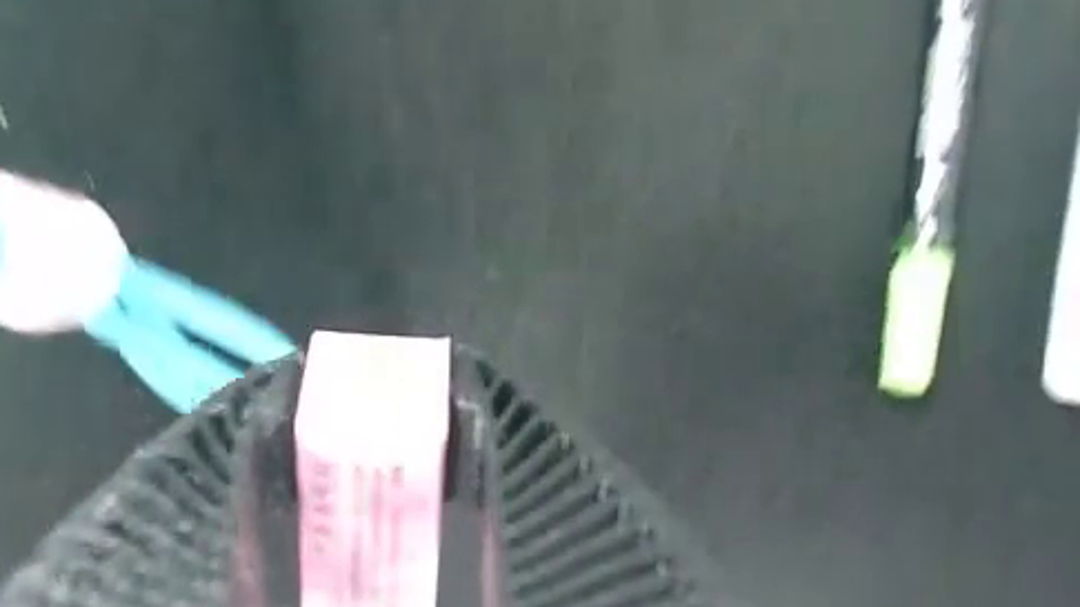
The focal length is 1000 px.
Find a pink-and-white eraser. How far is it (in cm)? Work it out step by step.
Location: (374, 521)
Edges: (298, 544), (437, 552)
Size in pixels = sqrt((437 - 298)**2 + (552 - 544)**2) = 139 px
True size ~ 1.7 cm
Distance from the camera = focal length * true size / size in pixels = 1000 * 1.7 / 139 = 12.2 cm
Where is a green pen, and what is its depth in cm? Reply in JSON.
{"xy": [943, 116], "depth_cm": 21.7}
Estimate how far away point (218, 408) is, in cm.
11.4
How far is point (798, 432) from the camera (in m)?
0.21
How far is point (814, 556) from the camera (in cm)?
20.8
